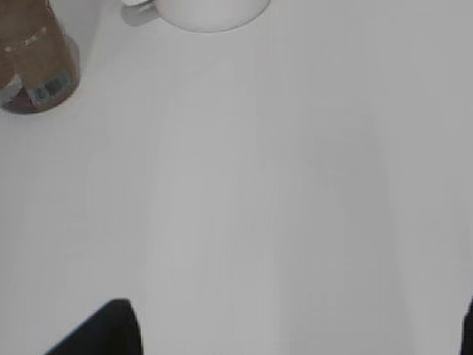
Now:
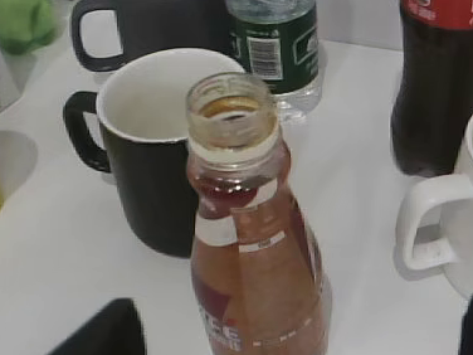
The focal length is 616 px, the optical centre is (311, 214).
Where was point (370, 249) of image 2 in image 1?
[102, 15]
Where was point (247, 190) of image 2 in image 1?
out of view
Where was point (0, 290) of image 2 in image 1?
out of view
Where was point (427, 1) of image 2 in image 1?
out of view
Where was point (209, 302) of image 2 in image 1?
out of view
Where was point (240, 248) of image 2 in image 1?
out of view
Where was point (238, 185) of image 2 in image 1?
out of view
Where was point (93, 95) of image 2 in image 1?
out of view
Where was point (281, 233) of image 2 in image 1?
out of view
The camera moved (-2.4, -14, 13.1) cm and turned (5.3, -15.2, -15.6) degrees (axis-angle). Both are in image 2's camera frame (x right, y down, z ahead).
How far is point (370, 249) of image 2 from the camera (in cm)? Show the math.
Same point in image 1: (102, 15)
Lens distortion: small
With the camera's turn undone = (102, 15) rotated by (-5.3, 15.2, 15.6) degrees = (323, 59)
Shift in y = 59 - 249 = -190 px
Pixels from centre = 59 - 214 = -155 px
Depth = (focal length * move down - pixels from centre * move ahead) / shift = (616 * (-14) - (-155) * 13.1) / (-190) = (-8624 - (-2030.5)) / (-190) = -6593.5 / (-190) = 34.7 cm
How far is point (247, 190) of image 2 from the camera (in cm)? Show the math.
Same point in image 1: out of view, so can't triangulate
Depth: about 20.5 cm
